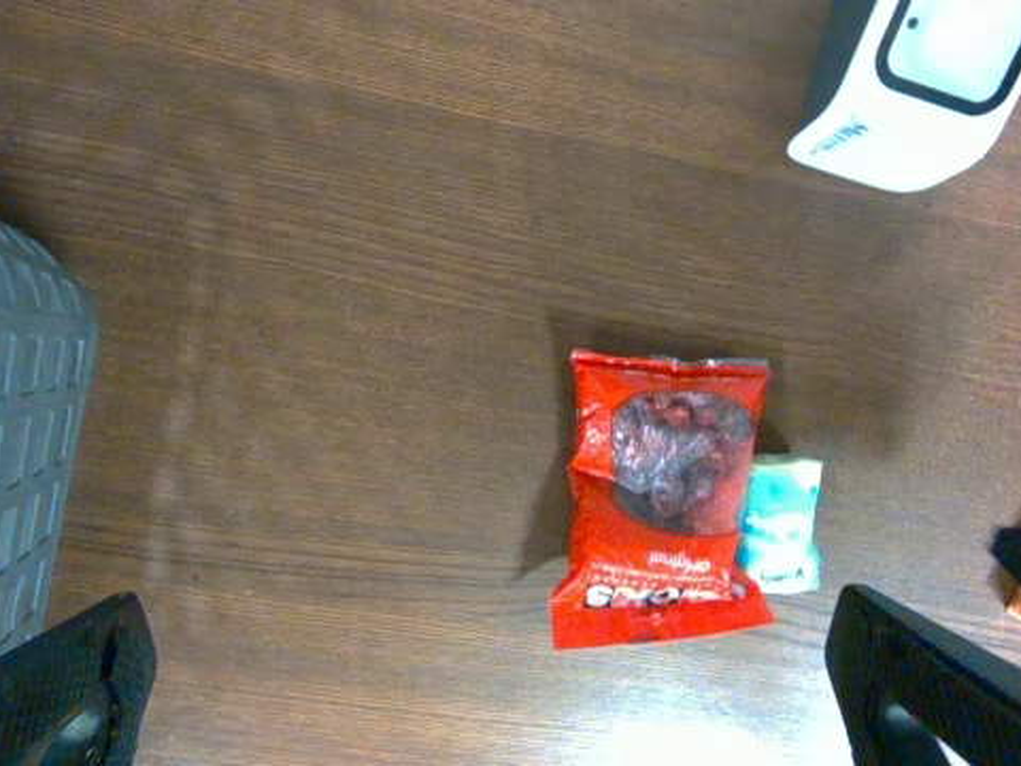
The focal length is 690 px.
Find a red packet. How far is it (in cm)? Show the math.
Pixel: (656, 586)
Endpoints: (661, 360), (661, 639)
Apparent span = 639 − 360 = 279 px
Physical span ≈ 15.0 cm
Depth = focal length × physical span ÷ apparent span = 690 × 15.0 ÷ 279 = 37.1 cm
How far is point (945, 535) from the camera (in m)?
0.421
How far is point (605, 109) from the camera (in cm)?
39.1
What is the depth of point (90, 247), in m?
0.367
